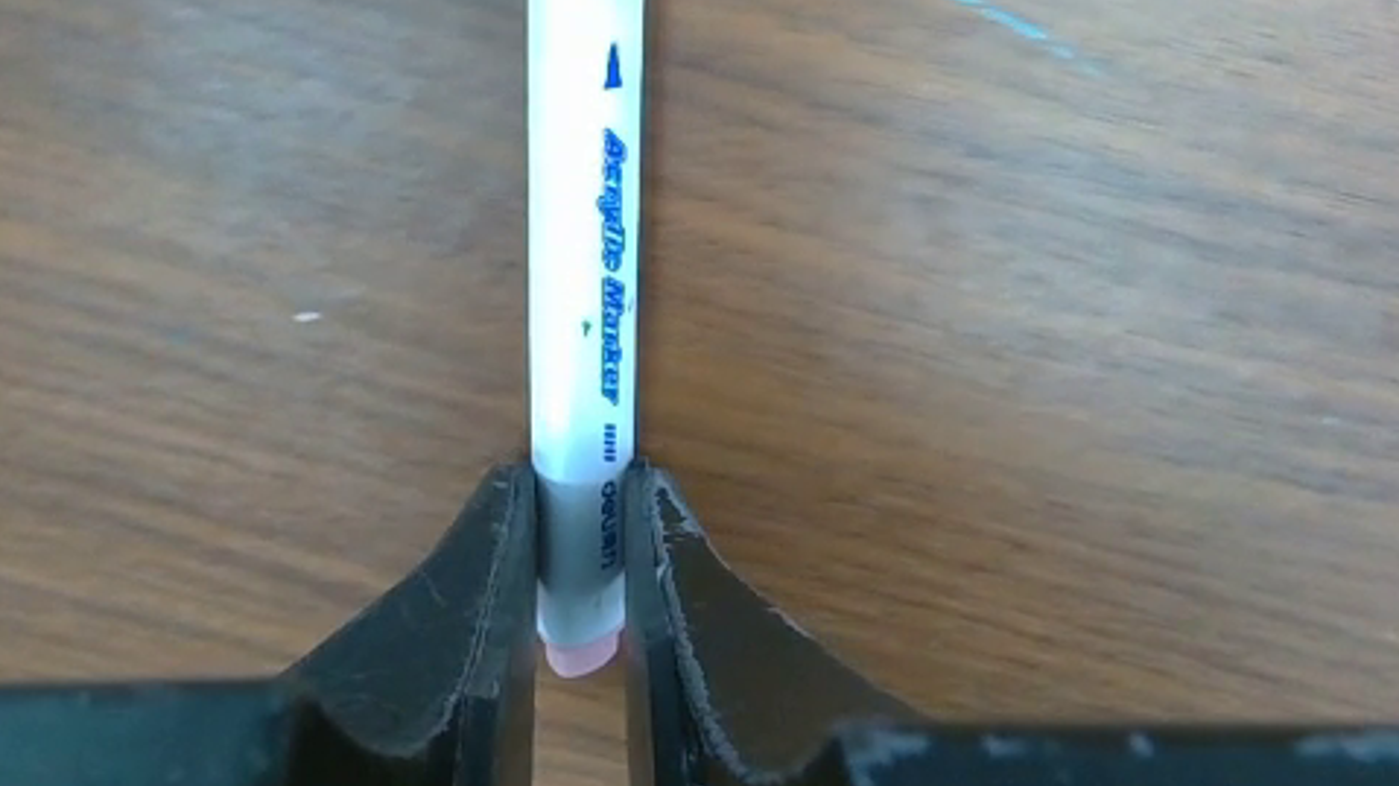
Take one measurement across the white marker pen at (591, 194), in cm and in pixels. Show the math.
Physical size ≈ 1.2 cm
Opposite edges: (530, 194), (638, 194)
Size in the image = 638 − 530 = 108 px
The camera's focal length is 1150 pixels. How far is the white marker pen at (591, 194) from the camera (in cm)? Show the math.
Distance from the camera = focal length × physical size ÷ size in the image = 1150 × 1.2 ÷ 108 = 12.8 cm
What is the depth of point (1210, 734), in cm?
3.4
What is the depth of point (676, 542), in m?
0.11
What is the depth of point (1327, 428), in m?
0.14
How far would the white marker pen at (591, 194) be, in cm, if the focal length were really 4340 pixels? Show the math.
Distance from the camera = focal length × physical size ÷ size in the image = 4340 × 1.2 ÷ 108 = 48.2 cm
